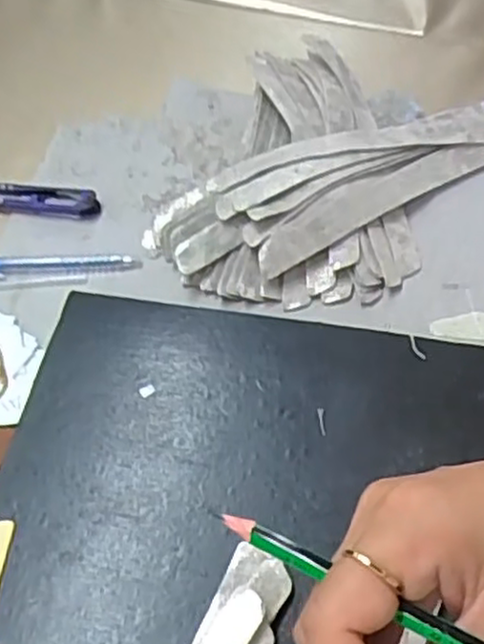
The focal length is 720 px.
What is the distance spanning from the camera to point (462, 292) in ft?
1.47

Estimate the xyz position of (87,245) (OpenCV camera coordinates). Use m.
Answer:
(-0.094, -0.043, 0.483)

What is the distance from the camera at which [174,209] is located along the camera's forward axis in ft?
1.56

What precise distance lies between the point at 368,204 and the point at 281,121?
0.09 metres

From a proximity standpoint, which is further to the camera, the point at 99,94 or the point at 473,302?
the point at 99,94

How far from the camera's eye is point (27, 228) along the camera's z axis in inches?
19.57

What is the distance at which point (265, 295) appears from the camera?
45.1 centimetres

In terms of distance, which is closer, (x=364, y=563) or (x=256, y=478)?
(x=364, y=563)

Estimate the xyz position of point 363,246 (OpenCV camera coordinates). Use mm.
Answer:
(76, -43, 456)

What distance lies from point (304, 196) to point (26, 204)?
179 mm

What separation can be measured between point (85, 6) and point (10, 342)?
1.017ft

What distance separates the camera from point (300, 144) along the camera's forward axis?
48.3 cm

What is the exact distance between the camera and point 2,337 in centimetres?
44.4

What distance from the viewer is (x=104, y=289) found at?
471mm

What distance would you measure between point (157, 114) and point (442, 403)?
29.7 cm

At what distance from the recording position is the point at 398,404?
1.246 feet

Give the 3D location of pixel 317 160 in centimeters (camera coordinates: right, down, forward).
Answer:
(4.9, -9.5, 47.4)

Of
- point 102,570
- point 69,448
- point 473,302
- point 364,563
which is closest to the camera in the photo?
point 364,563

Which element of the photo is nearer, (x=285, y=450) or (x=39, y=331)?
(x=285, y=450)

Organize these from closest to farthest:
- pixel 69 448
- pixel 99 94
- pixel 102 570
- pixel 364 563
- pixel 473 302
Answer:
pixel 364 563, pixel 102 570, pixel 69 448, pixel 473 302, pixel 99 94

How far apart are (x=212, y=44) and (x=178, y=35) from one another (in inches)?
1.08

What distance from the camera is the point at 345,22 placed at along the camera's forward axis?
1.997 feet

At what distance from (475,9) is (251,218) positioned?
0.31 metres
